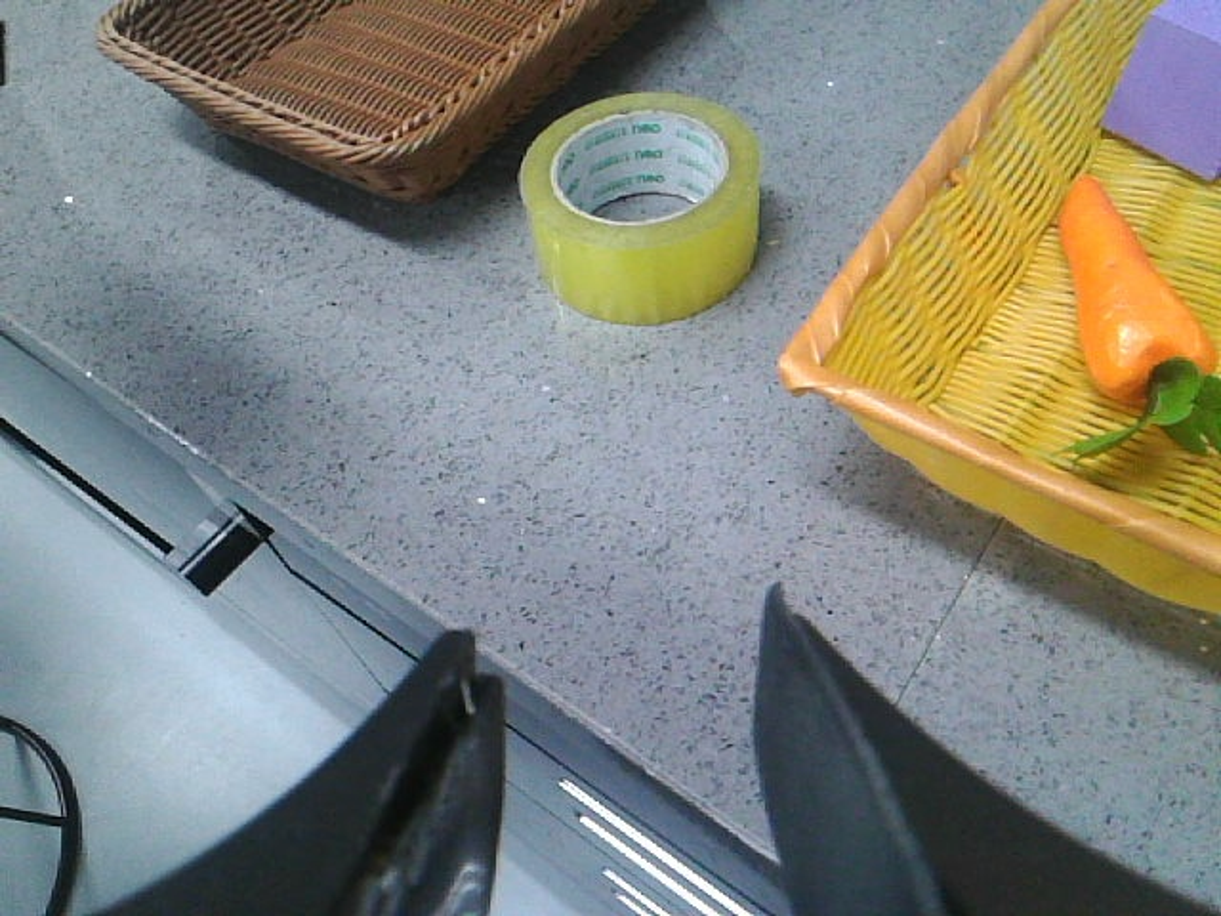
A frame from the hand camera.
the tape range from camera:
41cm
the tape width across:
10cm
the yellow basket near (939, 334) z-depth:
37cm
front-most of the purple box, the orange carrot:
The orange carrot
